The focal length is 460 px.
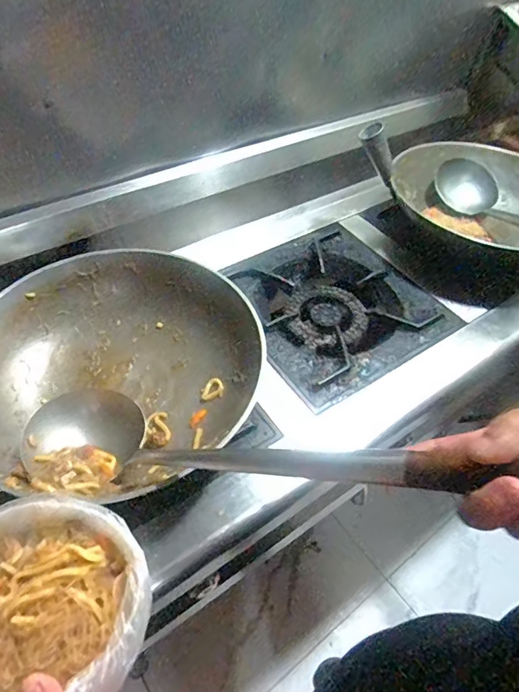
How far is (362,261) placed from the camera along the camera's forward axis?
78.1 centimetres

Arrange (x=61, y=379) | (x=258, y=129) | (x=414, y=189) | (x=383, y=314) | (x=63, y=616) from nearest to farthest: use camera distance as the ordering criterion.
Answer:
(x=63, y=616) < (x=61, y=379) < (x=383, y=314) < (x=414, y=189) < (x=258, y=129)

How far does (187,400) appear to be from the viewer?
56.1cm

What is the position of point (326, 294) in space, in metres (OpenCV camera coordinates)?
(0.111, -0.085, 0.761)

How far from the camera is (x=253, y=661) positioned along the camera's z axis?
1121mm

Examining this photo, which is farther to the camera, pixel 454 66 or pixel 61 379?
pixel 454 66

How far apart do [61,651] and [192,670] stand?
94.0cm

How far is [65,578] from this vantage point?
348 millimetres

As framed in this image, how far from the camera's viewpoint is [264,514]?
0.502 meters

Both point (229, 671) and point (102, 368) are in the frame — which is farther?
point (229, 671)

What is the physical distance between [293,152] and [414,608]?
1.141m

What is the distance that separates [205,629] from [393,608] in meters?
0.484

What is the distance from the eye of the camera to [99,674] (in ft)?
0.994

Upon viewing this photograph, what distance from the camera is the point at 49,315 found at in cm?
59.4

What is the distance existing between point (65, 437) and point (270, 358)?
10.65 inches

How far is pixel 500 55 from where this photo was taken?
40.22 inches

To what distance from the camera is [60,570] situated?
1.151 ft

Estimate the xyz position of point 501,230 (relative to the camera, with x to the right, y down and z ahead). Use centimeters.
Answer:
(43.0, -20.5, 81.8)

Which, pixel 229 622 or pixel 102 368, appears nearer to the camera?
pixel 102 368

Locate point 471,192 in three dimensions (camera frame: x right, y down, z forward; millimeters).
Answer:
(405, -295, 882)

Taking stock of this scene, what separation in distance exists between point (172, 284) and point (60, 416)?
22.9 cm

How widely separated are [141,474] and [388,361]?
36.2 cm

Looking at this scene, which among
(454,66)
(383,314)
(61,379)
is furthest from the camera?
(454,66)
